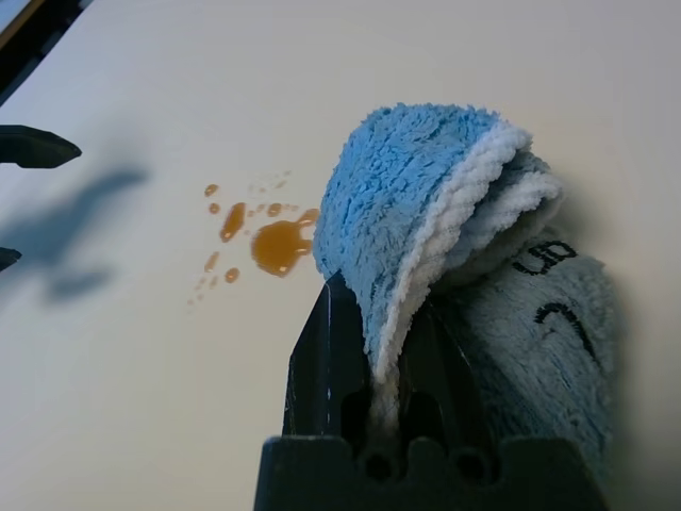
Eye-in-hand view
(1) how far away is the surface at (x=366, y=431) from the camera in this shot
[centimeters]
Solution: 8.0 centimeters.
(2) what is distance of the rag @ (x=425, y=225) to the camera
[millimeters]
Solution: 92 millimeters.
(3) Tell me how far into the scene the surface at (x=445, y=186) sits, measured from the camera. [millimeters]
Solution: 94 millimeters.
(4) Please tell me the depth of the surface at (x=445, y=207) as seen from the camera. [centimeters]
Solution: 9.3 centimeters.
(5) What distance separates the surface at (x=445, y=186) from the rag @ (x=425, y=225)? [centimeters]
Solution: 1.1 centimeters.
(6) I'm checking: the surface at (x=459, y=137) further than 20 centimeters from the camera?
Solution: No.
